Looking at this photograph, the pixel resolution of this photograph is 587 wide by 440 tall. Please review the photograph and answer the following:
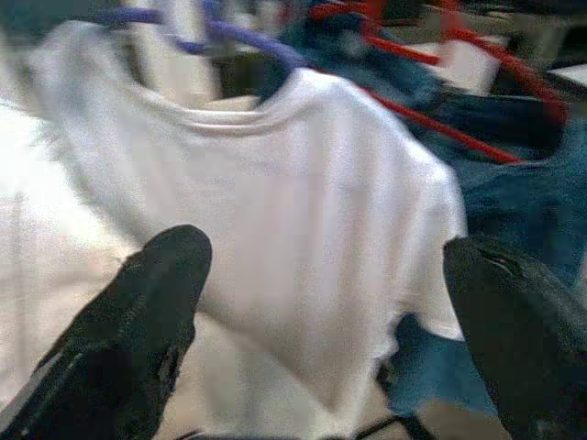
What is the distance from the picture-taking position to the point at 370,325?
0.338 metres

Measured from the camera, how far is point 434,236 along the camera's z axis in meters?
0.255

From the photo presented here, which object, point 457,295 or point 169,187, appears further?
point 169,187

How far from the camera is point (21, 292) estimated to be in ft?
0.638

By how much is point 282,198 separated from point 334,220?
46 millimetres

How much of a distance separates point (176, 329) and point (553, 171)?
27.1 cm

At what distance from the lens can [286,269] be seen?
338 millimetres

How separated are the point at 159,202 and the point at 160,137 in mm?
67

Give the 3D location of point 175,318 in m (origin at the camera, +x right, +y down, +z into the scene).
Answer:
(-0.025, 0.020, 0.079)

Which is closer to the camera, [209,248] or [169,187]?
[209,248]

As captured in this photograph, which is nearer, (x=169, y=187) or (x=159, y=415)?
(x=159, y=415)

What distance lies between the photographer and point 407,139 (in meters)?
0.236

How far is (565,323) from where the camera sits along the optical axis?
6.3 centimetres

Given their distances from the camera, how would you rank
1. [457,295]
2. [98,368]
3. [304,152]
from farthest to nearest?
[304,152]
[457,295]
[98,368]

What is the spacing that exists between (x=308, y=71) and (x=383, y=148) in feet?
0.224

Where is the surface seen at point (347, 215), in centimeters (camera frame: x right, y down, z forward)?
(4.0, -0.4, 28.9)

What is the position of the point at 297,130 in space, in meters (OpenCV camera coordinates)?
(0.001, -0.063, 0.257)

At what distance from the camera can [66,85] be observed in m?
0.298

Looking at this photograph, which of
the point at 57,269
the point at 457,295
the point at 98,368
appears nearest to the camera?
the point at 98,368

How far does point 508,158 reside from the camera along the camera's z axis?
0.293 m

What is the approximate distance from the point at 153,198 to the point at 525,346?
1.068ft

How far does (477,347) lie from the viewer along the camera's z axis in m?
0.084

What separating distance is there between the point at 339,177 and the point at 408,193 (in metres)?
0.050
